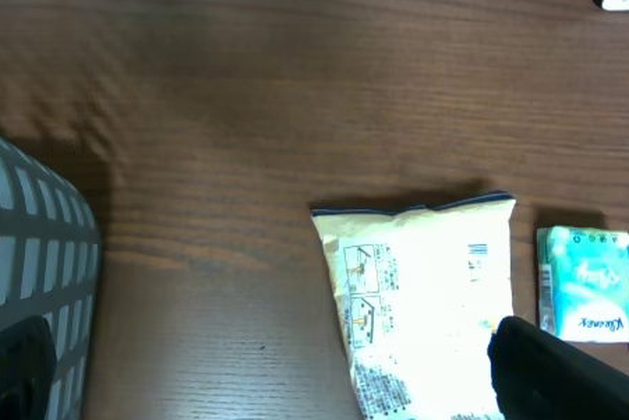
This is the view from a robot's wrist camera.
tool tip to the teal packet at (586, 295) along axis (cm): 16.0
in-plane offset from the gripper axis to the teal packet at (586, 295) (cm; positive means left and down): [-20.7, 12.1]
